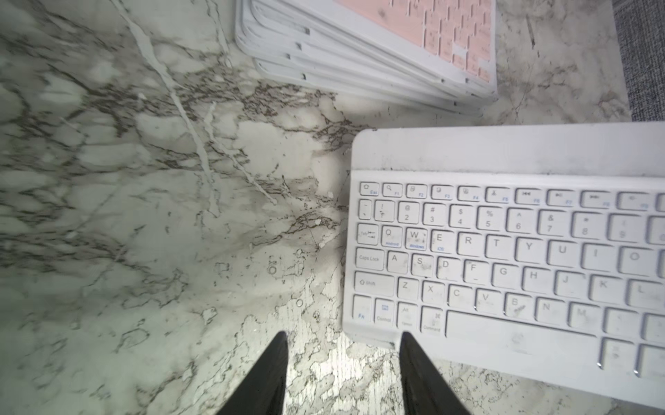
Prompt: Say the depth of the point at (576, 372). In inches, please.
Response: Roughly 5.1 in from the viewpoint.

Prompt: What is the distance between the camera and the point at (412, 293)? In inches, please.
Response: 5.9 in or so.

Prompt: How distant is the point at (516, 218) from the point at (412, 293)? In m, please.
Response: It comes to 0.074 m.

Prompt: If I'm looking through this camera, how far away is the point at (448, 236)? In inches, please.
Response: Maybe 5.7 in.

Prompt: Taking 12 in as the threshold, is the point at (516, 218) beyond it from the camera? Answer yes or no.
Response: No

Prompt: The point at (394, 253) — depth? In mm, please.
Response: 153 mm.

